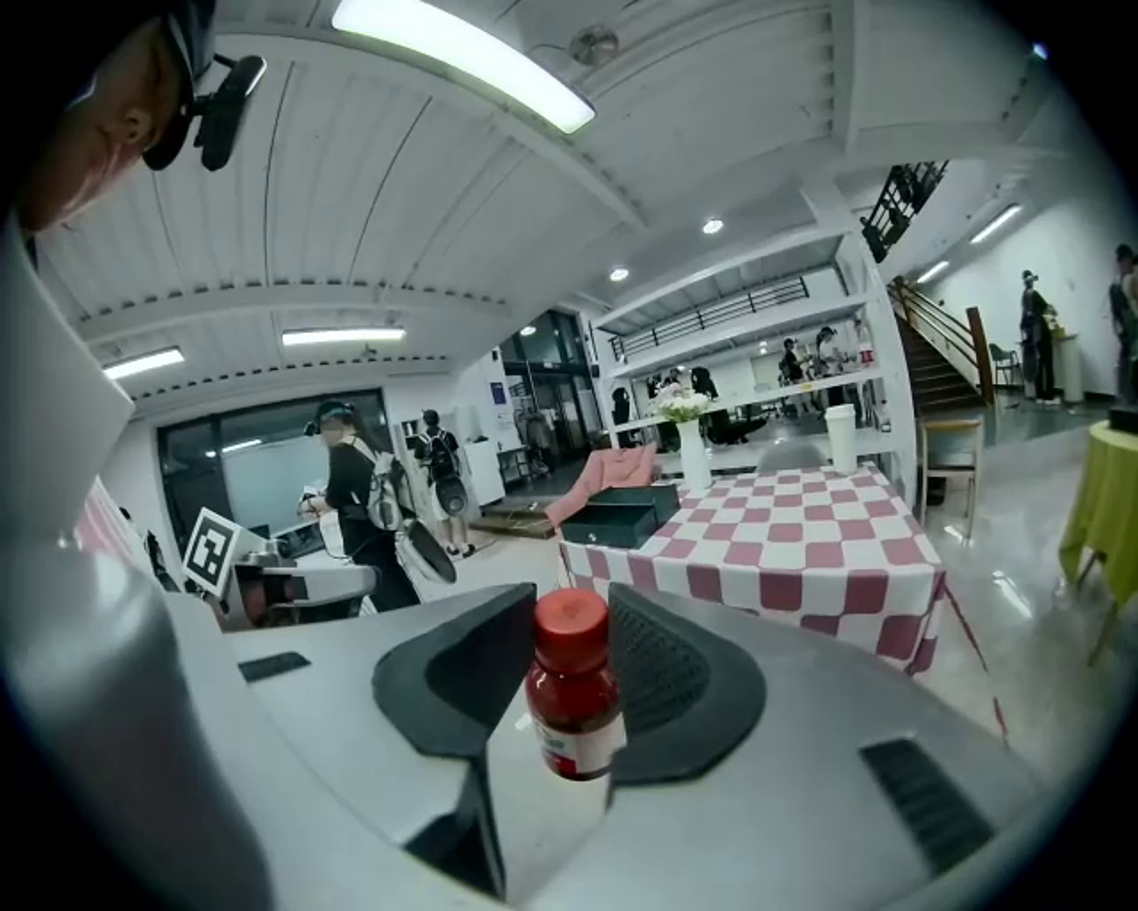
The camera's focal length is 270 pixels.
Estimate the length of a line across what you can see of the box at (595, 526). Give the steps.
Physical size ≈ 25.3 cm
Edges: (560, 526), (657, 526)
Apparent size = 657 − 560 = 97 px
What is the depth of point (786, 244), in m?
1.087
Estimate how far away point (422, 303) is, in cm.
236.9
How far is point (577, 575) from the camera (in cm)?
71.1
